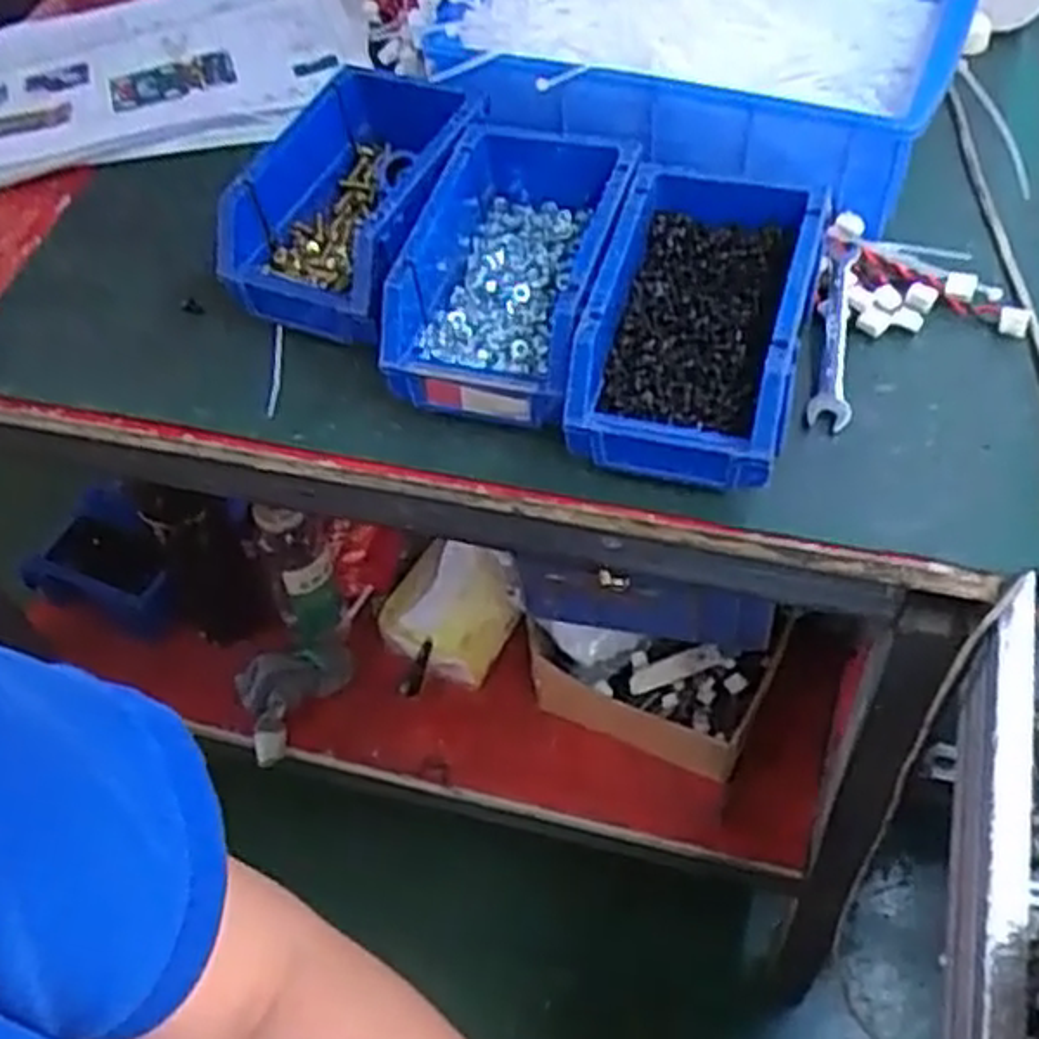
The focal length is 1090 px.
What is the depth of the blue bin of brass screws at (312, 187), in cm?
62.6
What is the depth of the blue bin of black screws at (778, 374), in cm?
54.7
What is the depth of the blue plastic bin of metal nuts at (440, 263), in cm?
57.5
